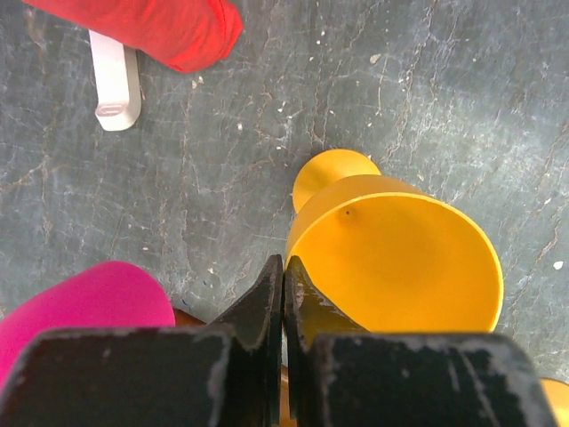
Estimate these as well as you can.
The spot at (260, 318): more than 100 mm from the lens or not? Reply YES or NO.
NO
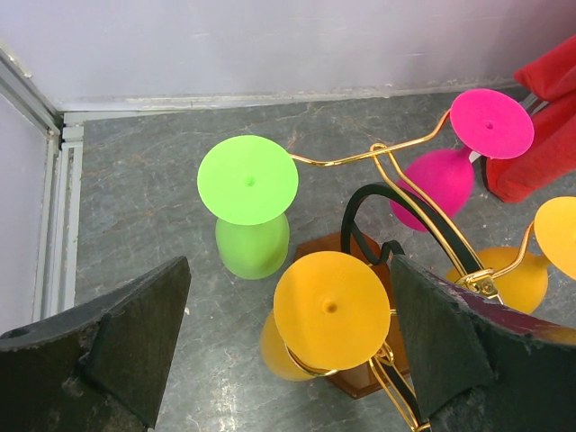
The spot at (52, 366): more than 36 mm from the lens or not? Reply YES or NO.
YES
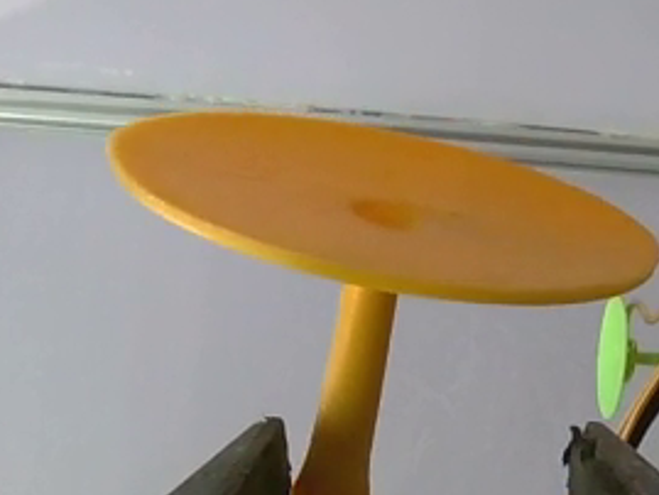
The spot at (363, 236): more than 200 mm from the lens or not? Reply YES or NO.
NO
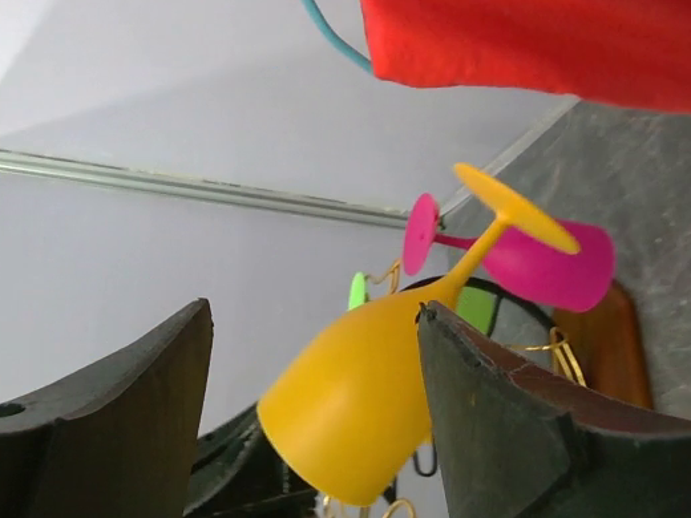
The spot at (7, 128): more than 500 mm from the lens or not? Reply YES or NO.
YES
